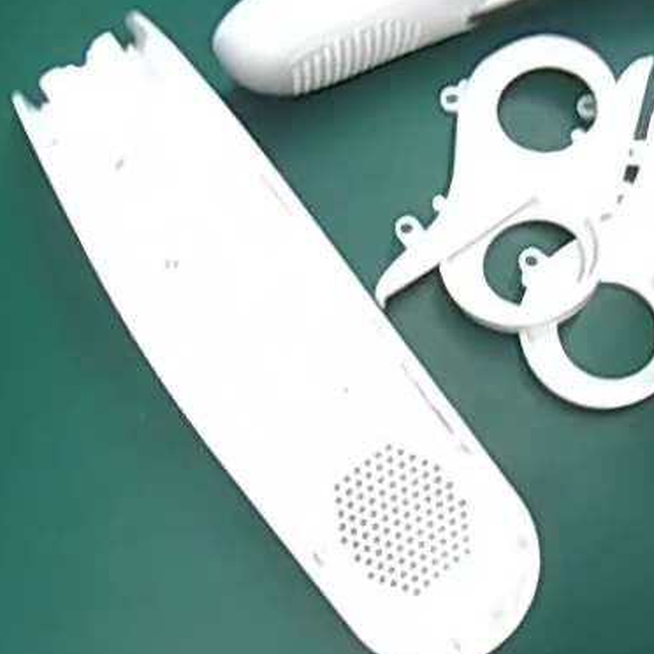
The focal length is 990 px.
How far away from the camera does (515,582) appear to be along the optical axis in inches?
10.00

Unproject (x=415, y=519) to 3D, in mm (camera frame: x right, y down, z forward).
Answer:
(24, 51, 263)

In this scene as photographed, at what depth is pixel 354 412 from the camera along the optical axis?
0.850 feet

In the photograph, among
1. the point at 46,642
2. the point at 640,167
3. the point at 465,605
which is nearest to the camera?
the point at 465,605

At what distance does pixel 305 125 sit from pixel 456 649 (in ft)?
0.49

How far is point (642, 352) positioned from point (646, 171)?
53mm

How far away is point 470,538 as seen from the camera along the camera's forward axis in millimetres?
264

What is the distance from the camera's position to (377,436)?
0.855 feet

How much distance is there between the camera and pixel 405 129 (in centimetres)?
29.1

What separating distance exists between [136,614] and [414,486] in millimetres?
284

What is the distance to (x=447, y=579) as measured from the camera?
26.3cm

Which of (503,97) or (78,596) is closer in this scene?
(503,97)

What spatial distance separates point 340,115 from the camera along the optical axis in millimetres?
289

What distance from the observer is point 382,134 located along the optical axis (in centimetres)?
29.0

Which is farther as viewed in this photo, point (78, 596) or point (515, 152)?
point (78, 596)

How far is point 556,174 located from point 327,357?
87 millimetres

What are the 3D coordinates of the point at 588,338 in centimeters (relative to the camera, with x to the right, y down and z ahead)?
(7.4, 0.3, 27.8)

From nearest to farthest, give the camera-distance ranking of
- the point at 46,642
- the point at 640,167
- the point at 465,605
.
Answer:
the point at 465,605 < the point at 640,167 < the point at 46,642

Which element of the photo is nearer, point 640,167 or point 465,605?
point 465,605

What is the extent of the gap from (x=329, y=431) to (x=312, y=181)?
2.85 inches

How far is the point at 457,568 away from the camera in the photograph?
26.3cm

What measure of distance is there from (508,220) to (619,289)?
0.122 feet

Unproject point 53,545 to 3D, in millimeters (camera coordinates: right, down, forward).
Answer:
(-134, 108, 494)
